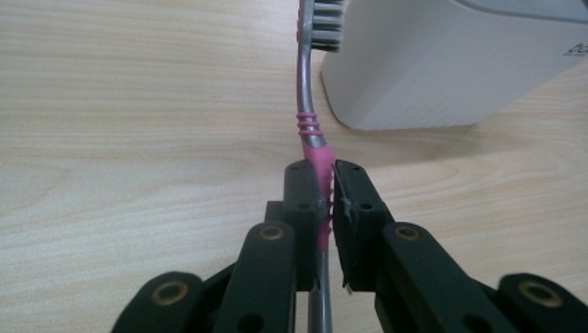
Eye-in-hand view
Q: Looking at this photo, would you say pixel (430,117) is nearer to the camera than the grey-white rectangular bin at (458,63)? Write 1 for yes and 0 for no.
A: 0
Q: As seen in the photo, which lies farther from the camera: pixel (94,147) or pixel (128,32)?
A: pixel (128,32)
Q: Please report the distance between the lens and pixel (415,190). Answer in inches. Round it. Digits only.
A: 8
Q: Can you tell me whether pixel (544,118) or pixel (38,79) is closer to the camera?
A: pixel (38,79)
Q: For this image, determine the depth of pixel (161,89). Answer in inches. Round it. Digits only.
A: 8
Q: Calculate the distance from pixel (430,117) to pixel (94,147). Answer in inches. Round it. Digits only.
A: 9
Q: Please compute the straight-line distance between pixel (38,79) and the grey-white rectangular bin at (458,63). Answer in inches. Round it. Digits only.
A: 9
